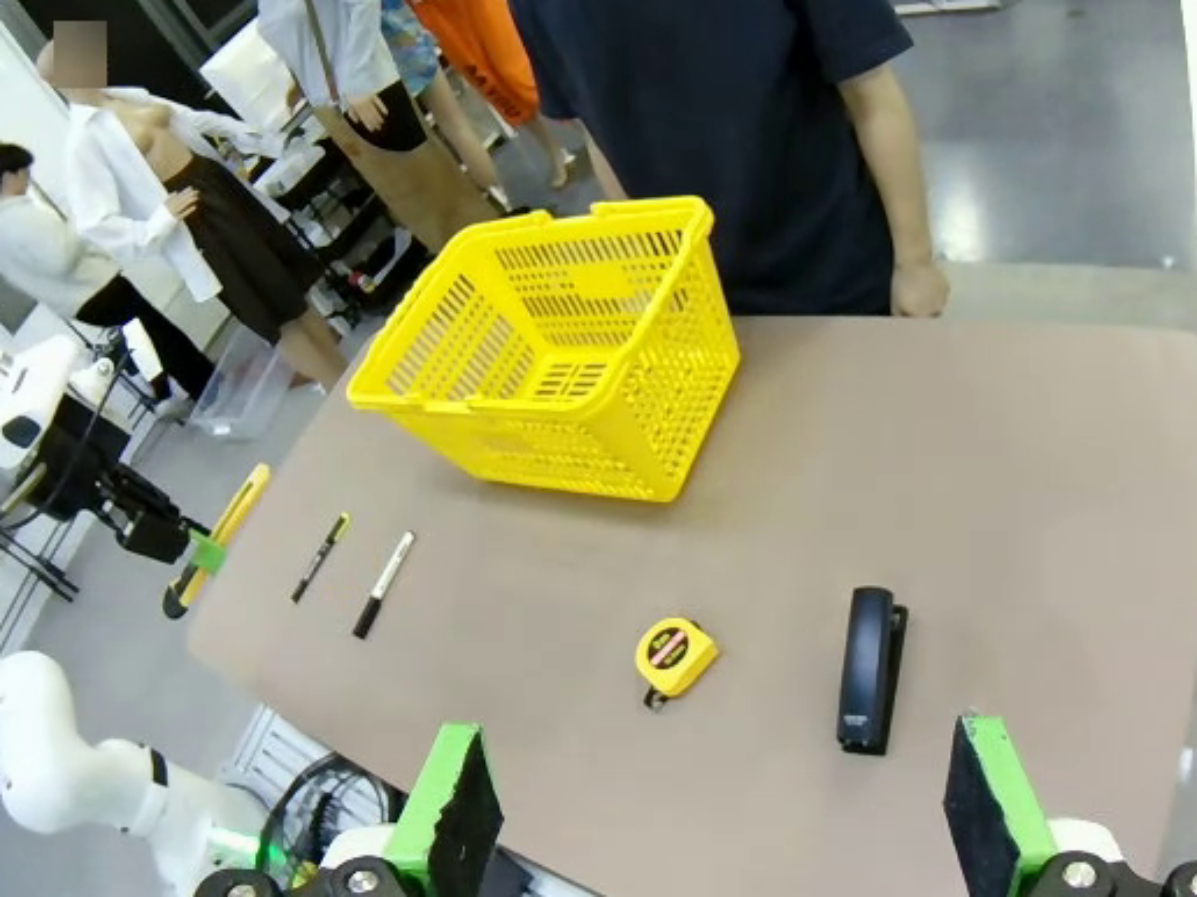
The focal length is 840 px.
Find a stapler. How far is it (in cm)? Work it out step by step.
Location: (870, 665)
Endpoints: (858, 754), (882, 588)
Apparent size = √((882 - 858)² + (754 - 588)²) = 168 px
True size ≈ 12.0 cm
Depth = focal length · true size / apparent size = 840 · 12.0 / 168 = 60.0 cm
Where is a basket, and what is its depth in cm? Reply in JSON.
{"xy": [547, 352], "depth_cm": 100.3}
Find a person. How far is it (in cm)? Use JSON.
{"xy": [733, 61], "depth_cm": 82.3}
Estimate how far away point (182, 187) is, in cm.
195.3
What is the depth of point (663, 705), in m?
0.676
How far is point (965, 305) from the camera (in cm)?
204.6
